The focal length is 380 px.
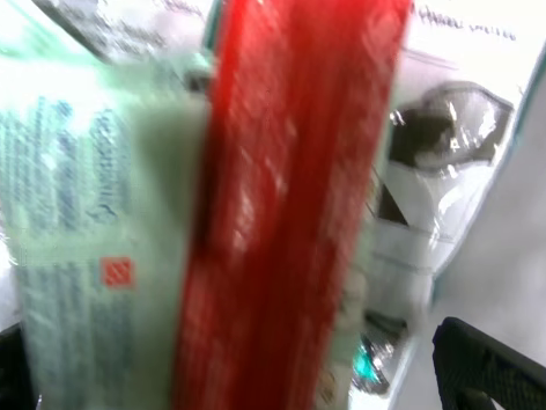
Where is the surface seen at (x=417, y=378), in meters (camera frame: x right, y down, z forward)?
(0.042, 0.051, 0.113)

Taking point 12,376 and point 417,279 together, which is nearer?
point 12,376

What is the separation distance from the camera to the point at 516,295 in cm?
11.4

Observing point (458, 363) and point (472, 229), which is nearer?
point (458, 363)

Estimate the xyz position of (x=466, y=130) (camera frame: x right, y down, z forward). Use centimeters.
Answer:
(4.5, -1.8, 9.2)

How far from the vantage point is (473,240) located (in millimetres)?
108

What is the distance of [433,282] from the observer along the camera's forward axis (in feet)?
0.34

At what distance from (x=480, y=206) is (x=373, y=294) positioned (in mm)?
39

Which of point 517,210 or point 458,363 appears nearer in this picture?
point 458,363

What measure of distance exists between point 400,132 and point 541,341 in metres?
0.08

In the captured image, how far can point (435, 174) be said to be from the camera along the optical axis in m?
0.09

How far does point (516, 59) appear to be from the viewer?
92 millimetres

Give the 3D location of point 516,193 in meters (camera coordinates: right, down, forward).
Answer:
(0.065, -0.003, 0.106)

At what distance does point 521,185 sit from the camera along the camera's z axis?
106 mm

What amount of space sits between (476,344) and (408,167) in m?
0.04

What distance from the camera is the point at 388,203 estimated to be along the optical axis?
0.09 meters

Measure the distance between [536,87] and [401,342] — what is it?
7.3cm

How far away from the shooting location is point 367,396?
0.11 metres

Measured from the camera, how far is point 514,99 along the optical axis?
94mm
